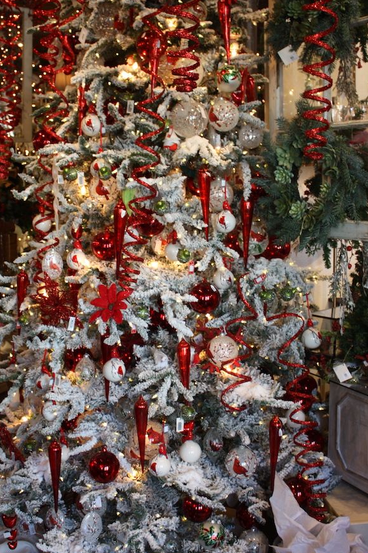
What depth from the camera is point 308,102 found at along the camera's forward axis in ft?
9.20

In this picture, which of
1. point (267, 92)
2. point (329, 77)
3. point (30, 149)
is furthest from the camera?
point (30, 149)

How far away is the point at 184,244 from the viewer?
270 centimetres

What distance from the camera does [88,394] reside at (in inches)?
111

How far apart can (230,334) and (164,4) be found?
1.56 metres

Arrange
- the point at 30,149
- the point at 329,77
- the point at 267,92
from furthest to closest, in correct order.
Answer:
the point at 30,149
the point at 267,92
the point at 329,77

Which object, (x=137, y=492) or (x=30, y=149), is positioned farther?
(x=30, y=149)

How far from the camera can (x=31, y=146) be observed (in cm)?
505

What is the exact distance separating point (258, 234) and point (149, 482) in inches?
47.2

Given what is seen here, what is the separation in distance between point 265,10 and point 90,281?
59.6 inches

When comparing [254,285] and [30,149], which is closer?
[254,285]

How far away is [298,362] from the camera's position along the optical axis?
9.67 feet

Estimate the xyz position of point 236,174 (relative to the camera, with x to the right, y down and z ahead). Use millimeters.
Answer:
(243, -470, 3007)

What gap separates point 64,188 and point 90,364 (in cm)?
82

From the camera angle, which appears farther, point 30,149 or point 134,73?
point 30,149

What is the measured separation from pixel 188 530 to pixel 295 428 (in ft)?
2.14

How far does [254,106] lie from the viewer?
2.98m

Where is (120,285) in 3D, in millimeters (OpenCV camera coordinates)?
(-264, 35, 2683)

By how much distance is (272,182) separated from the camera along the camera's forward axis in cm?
280

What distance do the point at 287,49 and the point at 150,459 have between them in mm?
1882

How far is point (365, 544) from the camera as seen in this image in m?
2.50

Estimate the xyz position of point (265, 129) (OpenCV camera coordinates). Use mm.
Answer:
(365, -660, 2928)

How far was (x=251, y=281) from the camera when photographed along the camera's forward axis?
9.16ft
